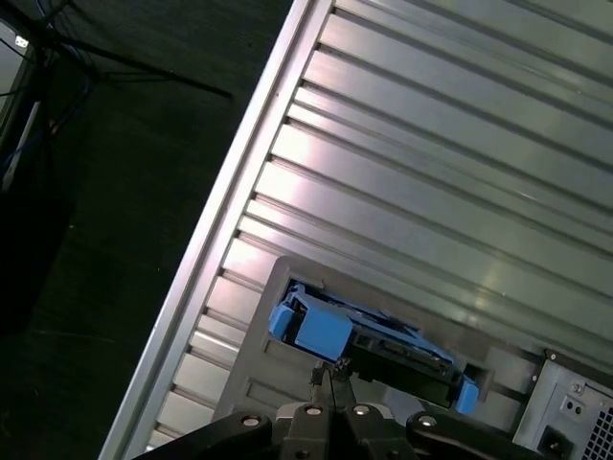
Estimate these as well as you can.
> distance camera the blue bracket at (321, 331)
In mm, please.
202
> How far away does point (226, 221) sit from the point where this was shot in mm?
360
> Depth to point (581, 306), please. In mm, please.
357
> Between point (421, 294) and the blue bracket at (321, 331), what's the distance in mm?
185
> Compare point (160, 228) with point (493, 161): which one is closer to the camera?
point (493, 161)
